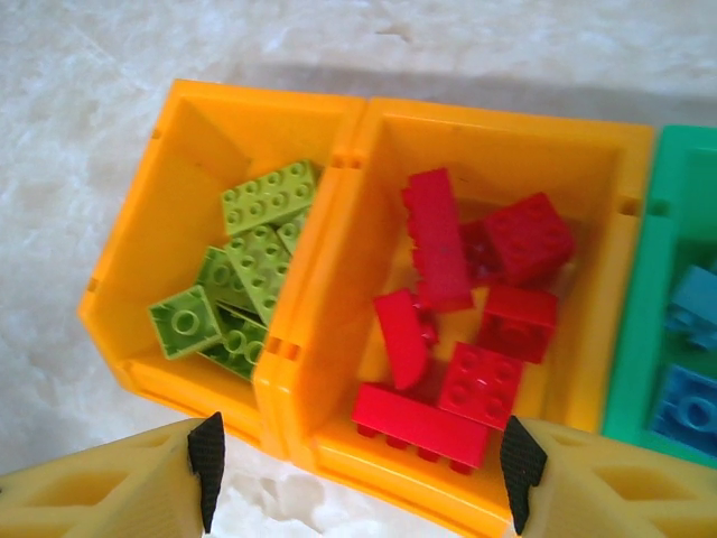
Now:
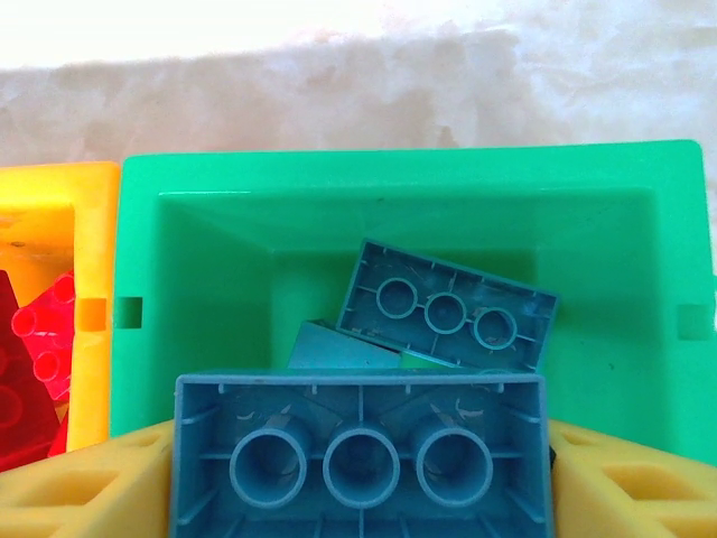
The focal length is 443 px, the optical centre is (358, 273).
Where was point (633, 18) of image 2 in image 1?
out of view
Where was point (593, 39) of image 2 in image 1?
out of view
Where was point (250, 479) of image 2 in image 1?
out of view
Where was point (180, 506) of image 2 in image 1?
on the gripper
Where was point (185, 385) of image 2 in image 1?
moved
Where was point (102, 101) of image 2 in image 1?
[512, 98]
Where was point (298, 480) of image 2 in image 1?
out of view
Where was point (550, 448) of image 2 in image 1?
on the gripper
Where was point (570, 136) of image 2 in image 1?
out of view
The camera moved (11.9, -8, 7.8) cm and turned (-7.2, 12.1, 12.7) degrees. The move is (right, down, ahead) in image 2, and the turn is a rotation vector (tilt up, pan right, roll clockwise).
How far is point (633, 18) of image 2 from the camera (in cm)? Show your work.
Same point in image 1: out of view, so can't triangulate
Estimated depth ~ 16.3 cm
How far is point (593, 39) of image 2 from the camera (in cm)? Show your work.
Same point in image 1: out of view, so can't triangulate
Estimated depth ~ 16.4 cm
